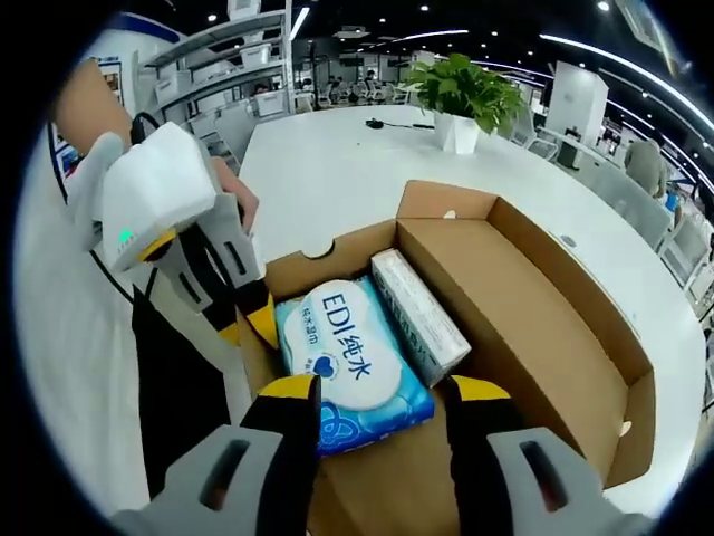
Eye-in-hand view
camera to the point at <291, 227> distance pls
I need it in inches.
That's 14 in.
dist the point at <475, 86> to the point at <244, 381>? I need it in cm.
approx 78 cm
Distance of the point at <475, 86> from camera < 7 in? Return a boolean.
False
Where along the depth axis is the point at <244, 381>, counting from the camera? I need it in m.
It's about 0.20 m away.
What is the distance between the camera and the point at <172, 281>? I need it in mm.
I'd say 127 mm.
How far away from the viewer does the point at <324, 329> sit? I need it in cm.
Approximately 17 cm.
